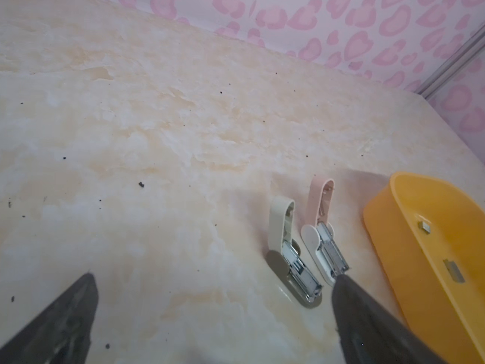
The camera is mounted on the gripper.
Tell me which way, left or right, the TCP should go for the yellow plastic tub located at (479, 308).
Hmm, right.
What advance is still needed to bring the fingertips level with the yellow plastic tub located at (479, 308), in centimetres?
Something like 13.1cm.
